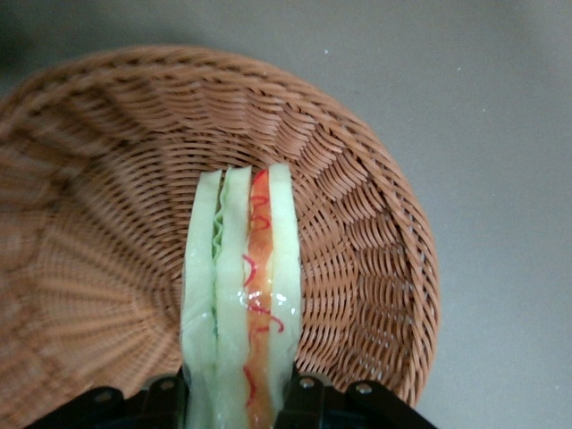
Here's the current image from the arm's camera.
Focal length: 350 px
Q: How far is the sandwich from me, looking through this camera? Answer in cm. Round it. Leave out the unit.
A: 13
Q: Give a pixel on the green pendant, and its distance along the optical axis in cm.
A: not in the image
